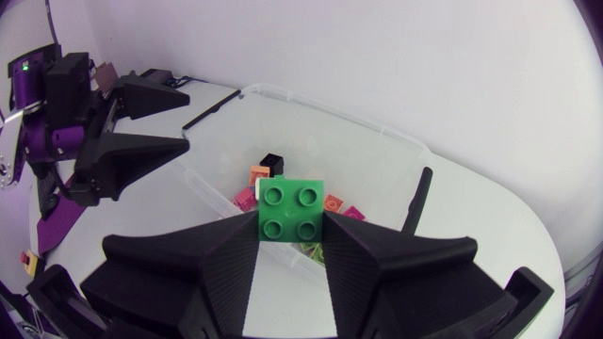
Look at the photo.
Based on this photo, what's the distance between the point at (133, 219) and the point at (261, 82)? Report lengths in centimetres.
They're about 51.4 centimetres apart.
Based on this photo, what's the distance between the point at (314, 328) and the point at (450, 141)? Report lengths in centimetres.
They're about 48.3 centimetres apart.
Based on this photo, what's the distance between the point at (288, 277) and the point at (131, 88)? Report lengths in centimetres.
They're about 32.3 centimetres apart.
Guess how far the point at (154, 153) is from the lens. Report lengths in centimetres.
14.0 centimetres from the camera.
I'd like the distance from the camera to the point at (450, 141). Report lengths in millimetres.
412 millimetres or so.
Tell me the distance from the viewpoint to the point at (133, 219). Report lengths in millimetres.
Approximately 354 millimetres.
